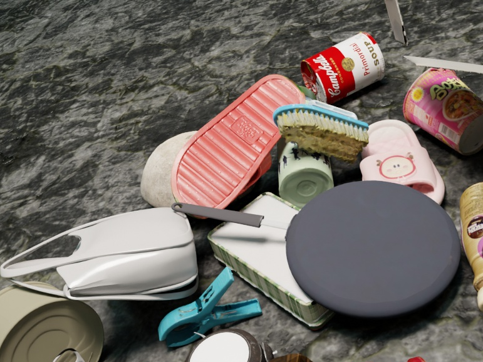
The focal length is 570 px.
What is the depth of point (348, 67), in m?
0.928
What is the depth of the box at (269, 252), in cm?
72.0
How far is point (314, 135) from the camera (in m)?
0.748
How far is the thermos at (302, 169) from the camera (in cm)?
86.4
